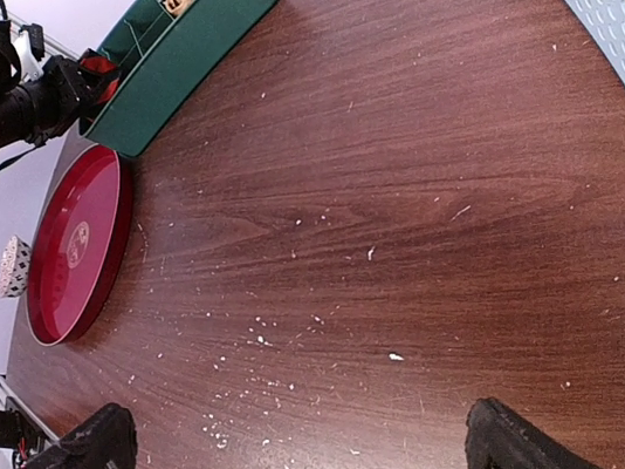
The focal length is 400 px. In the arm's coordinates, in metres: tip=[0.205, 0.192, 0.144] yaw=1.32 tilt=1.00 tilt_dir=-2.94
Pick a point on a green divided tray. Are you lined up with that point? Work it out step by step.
Green divided tray: at (165, 53)
Going straight down, the gripper lands at: (441, 403)
Offset right in the image ≈ -0.220 m
Offset up in the image ≈ 0.358 m
Image right, in the arm's axes = (cos(yaw), sin(yaw)) = (cos(1.32), sin(1.32)) = (0.248, 0.969)
Image up, in the arm's axes = (-sin(yaw), cos(yaw)) = (-0.969, 0.248)
Move = offset right · image right + offset up · image up = -0.220 · (0.248, 0.969) + 0.358 · (-0.969, 0.248) = (-0.401, -0.124) m
New position = tip + move = (0.205, 0.192) + (-0.401, -0.124) = (-0.196, 0.068) m
Length of the move = √((-0.401)² + (-0.124)²) = 0.420 m
Lined up (within 0.02 m)? 0.420 ≥ 0.02, so no
